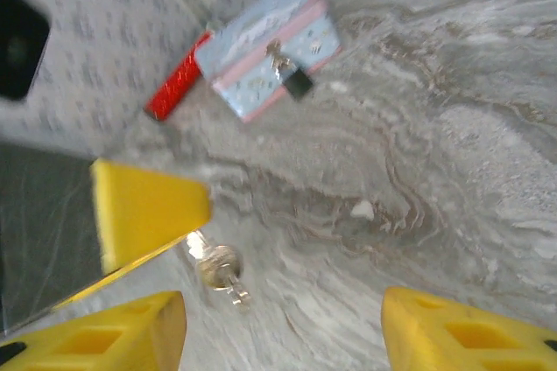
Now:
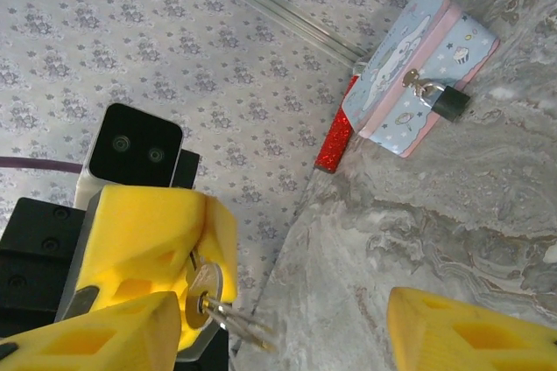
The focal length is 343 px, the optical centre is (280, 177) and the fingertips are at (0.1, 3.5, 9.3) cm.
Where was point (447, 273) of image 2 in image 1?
[272, 223]
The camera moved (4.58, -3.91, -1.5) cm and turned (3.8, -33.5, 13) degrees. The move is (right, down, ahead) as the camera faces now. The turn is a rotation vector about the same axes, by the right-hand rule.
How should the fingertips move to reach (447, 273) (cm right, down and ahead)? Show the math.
In image 1: (272, 223)
Lens distortion: small
Corrected for the turn = (272, 223) rotated by (-3.8, 33.5, -13) degrees = (512, 232)
Shift in x = 512 - 447 = 65 px
Pixels from centre = 512 - 280 = 232 px
Depth = (focal length · move right - pixels from centre · move ahead) / shift = (343 · 4.58 - 232 · (-1.5)) / 65 = (1570.94 - (-348)) / 65 = 1918.94 / 65 = 29.5 cm
Right of the camera ≈ 14.5 cm
Down from the camera ≈ 8.4 cm
From the fingertips = (right, down, depth) - fingertips = (14.5, 8.4, 29.5) - (0.1, 3.5, 9.3) = (14.4, 4.9, 20.2) cm
Between the fingers? no
